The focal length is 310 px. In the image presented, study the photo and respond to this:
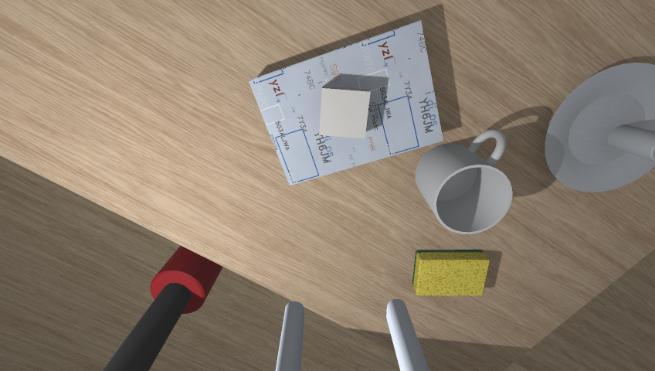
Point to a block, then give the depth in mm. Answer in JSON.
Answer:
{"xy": [344, 112], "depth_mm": 349}

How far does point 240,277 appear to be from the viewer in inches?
57.00

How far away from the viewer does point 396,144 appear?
390 mm

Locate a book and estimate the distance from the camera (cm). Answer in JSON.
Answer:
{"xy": [358, 67], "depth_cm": 35.7}

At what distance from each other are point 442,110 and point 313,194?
0.687 feet

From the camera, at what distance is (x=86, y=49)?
390mm

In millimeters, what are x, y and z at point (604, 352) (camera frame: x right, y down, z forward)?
(1397, 844, 1570)

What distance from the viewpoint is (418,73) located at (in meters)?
0.358

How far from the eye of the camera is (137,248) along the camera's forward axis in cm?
140.2

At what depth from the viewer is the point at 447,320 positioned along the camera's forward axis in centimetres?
54.2

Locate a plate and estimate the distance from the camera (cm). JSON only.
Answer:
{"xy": [593, 124], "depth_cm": 40.5}

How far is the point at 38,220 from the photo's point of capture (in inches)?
53.52

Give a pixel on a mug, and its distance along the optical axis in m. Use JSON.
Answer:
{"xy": [467, 189], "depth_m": 0.444}

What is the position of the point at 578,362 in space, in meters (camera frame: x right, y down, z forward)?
(1.288, 0.907, 1.599)

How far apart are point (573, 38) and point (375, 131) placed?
0.848 feet

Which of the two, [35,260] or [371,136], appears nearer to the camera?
[371,136]

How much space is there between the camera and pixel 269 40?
1.249 feet

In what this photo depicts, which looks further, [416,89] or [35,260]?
[35,260]

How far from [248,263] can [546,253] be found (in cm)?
47.2

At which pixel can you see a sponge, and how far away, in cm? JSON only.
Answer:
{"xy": [450, 272], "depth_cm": 46.9}

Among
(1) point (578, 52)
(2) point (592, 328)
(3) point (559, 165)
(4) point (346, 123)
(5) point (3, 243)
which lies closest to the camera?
(4) point (346, 123)

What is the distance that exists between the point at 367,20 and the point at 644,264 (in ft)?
5.775
